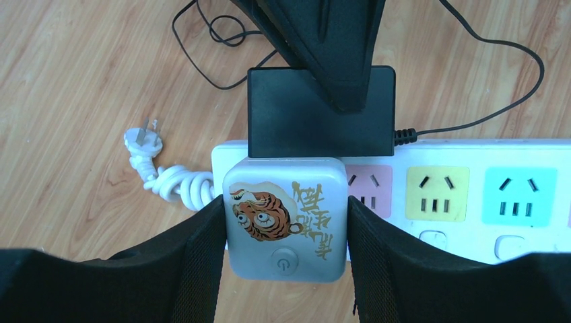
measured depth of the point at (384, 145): 0.15m
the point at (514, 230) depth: 0.18m
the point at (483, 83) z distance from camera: 0.22m
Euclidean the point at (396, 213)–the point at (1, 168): 0.41m
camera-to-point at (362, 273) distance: 0.11m
